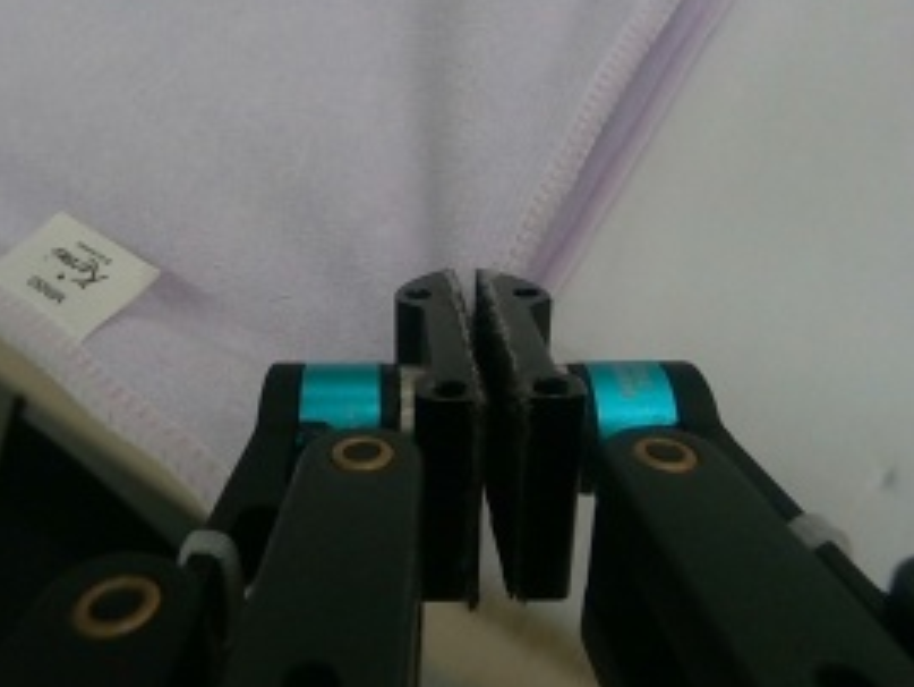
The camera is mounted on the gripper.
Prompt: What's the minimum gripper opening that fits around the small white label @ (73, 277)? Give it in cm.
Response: 2.4 centimetres

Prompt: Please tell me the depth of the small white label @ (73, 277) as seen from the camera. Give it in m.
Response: 0.172 metres

